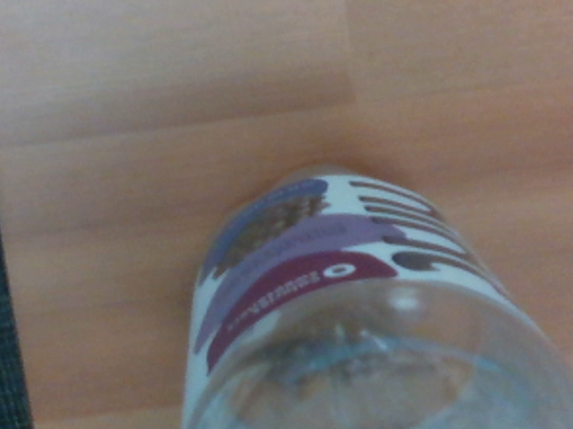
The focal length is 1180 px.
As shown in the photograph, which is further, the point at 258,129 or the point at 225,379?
the point at 258,129

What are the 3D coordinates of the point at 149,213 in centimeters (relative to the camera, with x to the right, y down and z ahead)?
(-3.5, 0.0, 29.6)

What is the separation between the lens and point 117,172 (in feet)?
0.96

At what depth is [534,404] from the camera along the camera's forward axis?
0.17 meters

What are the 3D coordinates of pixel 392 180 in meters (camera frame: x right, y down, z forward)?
(0.026, -0.009, 0.299)

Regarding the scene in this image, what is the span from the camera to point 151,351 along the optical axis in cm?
30.3

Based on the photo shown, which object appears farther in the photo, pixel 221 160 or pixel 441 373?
pixel 221 160

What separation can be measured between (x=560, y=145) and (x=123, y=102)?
10.8cm

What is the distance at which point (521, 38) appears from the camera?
0.966ft

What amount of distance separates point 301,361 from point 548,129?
14.7 centimetres

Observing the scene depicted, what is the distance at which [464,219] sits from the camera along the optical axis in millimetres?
303

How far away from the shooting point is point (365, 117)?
29.6 cm

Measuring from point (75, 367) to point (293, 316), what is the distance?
0.13 meters

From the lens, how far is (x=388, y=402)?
16.4 centimetres

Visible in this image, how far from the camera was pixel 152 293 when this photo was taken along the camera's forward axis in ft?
0.98

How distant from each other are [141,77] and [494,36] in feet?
0.28

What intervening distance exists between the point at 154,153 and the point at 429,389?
14.3 cm

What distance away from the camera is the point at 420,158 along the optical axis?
0.980 ft

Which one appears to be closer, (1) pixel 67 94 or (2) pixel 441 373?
(2) pixel 441 373

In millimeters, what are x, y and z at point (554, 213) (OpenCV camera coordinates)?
(66, 0, 304)

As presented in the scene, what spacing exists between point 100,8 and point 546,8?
108 mm
